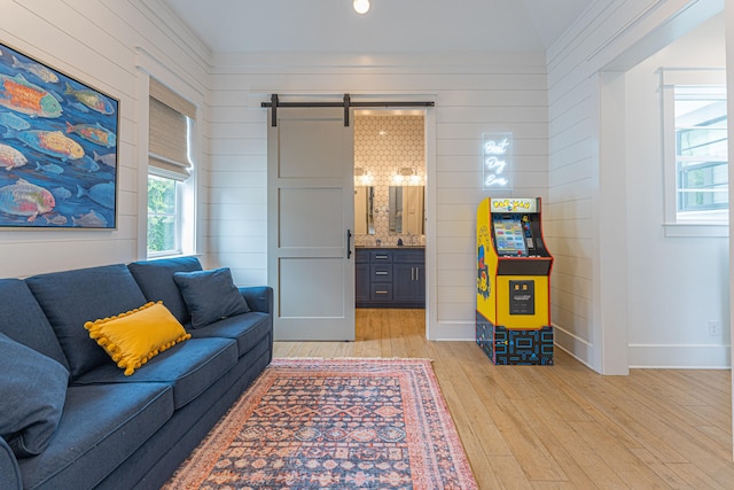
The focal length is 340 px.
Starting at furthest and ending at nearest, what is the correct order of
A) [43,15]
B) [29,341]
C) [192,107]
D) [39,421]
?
1. [192,107]
2. [43,15]
3. [29,341]
4. [39,421]

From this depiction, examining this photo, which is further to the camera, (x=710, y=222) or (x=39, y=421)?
(x=710, y=222)

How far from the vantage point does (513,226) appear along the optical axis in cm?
316

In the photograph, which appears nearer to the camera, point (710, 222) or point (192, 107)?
point (710, 222)

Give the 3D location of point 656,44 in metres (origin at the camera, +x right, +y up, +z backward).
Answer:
(2.06, 1.42, -2.42)

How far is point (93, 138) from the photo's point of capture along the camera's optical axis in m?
2.17

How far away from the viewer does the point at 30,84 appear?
178 centimetres

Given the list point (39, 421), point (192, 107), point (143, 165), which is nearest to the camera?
point (39, 421)

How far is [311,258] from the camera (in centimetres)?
371

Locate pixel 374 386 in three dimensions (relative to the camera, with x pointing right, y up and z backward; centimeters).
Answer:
(6, -106, -256)

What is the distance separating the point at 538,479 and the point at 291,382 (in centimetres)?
171

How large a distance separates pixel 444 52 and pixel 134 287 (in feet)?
11.9

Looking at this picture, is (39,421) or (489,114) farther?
(489,114)

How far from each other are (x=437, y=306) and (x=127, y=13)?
3696 mm

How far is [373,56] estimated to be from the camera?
368cm

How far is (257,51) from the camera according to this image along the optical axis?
3.68 meters

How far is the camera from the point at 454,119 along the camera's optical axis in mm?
3697

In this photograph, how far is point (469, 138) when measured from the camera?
12.1ft

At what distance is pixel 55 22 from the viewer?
77.5 inches

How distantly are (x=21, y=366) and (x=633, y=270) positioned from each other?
3.88 meters

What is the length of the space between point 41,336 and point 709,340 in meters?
4.60

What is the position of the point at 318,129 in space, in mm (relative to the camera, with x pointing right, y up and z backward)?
(-527, 1252, -3678)

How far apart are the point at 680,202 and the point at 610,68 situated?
4.24 ft
